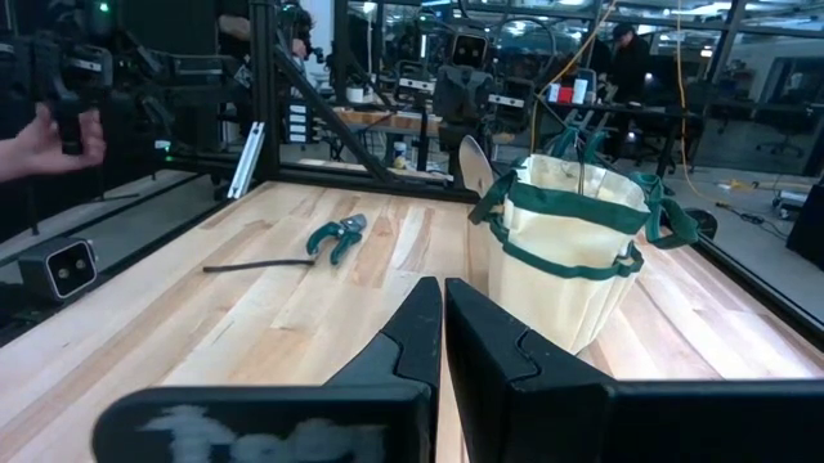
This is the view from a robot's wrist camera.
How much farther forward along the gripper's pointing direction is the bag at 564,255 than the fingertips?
8.0 in ahead.
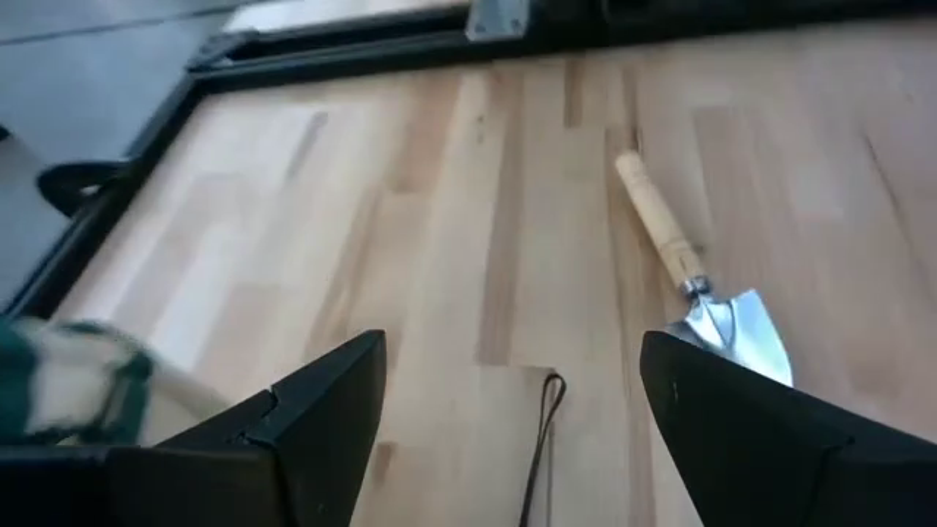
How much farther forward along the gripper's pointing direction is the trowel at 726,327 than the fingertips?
4.2 in ahead.
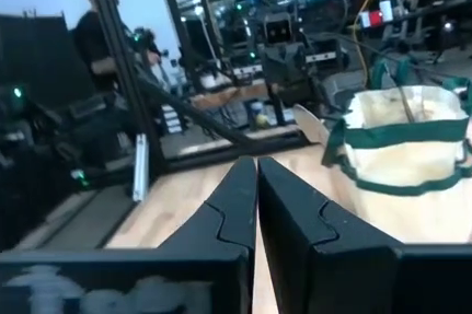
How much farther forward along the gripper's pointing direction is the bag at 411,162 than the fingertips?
7.3 in ahead.
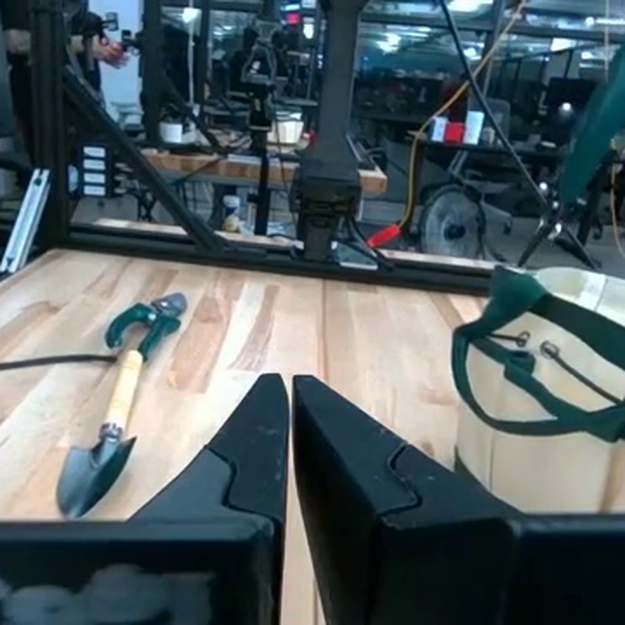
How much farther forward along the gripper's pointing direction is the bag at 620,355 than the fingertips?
5.4 in ahead.
